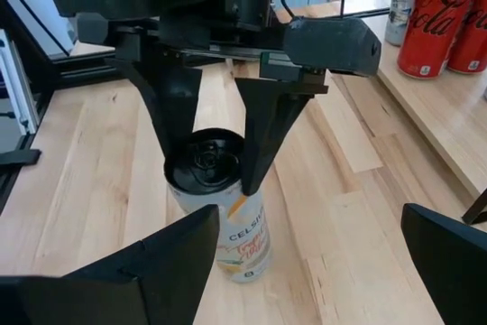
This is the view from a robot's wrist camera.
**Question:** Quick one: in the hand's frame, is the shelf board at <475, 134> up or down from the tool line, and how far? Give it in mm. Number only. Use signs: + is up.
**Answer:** -32

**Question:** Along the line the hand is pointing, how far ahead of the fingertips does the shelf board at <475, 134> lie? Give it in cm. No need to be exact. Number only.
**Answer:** 24

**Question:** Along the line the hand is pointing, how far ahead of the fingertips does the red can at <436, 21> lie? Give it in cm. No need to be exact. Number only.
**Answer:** 29

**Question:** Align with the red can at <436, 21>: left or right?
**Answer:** right

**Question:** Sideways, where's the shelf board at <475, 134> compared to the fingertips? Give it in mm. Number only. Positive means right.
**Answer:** 213

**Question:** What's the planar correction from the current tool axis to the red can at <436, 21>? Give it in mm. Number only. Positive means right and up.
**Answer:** (170, 94)

